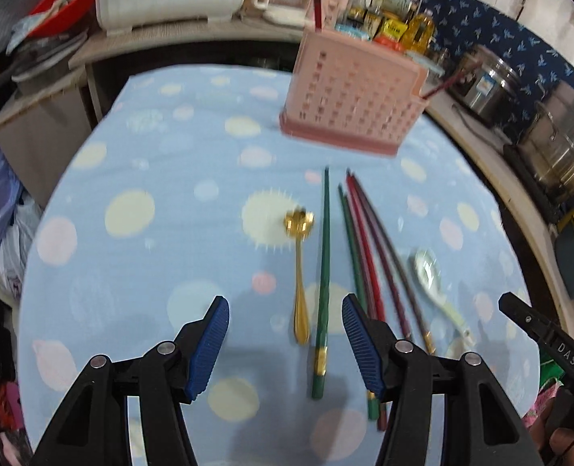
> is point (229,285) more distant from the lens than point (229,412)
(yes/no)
Yes
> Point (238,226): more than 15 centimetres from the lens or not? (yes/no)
Yes
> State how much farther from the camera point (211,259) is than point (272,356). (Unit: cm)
3.0 centimetres
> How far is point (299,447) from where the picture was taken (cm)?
12.8 centimetres
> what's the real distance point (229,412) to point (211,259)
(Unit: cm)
12.1 centimetres
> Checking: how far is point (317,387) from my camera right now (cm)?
15.4 centimetres
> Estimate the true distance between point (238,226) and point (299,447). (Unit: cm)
19.0 centimetres
